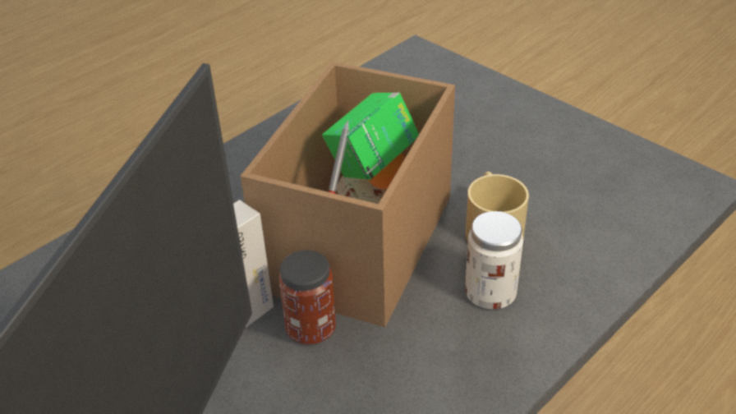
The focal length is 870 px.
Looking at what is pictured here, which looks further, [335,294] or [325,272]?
[335,294]

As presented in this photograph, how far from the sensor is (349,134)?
3.966 ft

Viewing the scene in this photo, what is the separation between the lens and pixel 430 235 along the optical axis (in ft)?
4.465

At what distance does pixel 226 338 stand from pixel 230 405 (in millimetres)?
145

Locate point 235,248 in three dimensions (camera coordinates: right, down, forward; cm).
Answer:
(-15.5, 4.8, 101.0)

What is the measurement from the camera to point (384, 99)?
49.67 inches

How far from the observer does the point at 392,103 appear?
1.253 metres

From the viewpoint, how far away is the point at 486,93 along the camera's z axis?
1.659 m

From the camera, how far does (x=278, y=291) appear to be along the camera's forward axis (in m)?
1.263

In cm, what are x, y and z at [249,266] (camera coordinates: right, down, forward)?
(-16.1, 8.1, 117.2)

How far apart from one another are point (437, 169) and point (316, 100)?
20.9 centimetres

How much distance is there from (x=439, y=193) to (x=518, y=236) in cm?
21.5

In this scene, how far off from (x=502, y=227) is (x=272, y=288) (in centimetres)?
34.6

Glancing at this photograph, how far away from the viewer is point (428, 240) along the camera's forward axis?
1353 millimetres

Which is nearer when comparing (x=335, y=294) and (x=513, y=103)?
(x=335, y=294)

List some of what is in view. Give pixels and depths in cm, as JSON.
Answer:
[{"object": "box", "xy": [373, 135], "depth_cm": 123.5}, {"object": "jar", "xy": [307, 296], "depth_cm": 113.3}, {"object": "pen", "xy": [338, 159], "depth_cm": 120.4}]

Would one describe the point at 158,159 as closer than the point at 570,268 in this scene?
Yes

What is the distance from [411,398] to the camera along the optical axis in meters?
1.129
